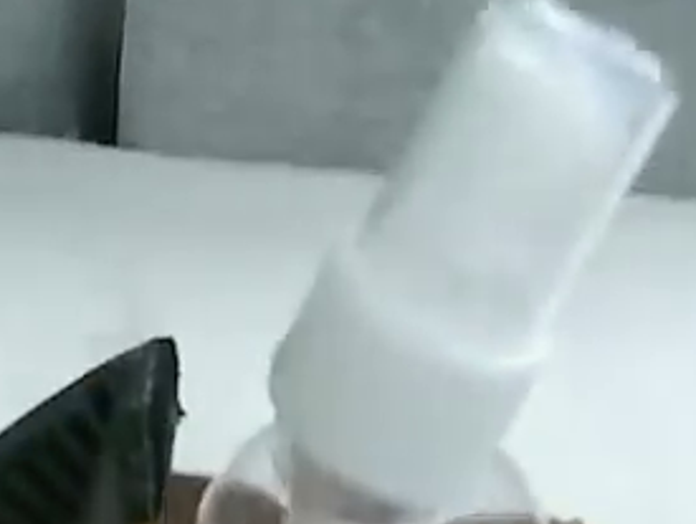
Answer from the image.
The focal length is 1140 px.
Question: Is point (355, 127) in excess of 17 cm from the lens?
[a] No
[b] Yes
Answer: b

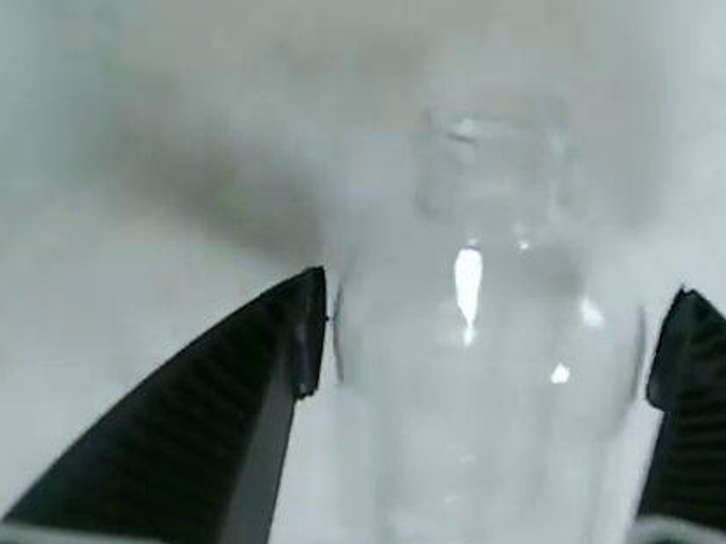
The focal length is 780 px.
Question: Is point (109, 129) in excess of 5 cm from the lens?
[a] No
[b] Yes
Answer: b

